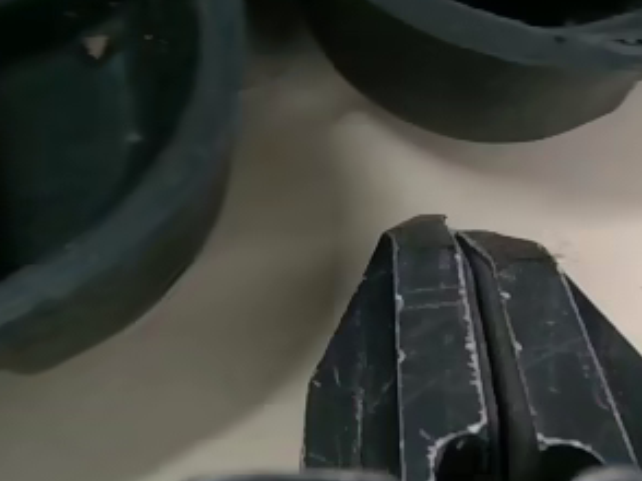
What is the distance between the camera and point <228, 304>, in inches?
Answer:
I'd say 4.1in.
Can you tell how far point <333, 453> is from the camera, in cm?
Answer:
6.7cm.
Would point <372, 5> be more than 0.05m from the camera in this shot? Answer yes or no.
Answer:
Yes.
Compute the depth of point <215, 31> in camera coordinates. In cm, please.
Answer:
Somewhere near 8.7cm.
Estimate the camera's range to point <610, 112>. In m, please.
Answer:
Point <610, 112> sits about 0.113m away.
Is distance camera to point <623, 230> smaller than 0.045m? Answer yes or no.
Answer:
No.
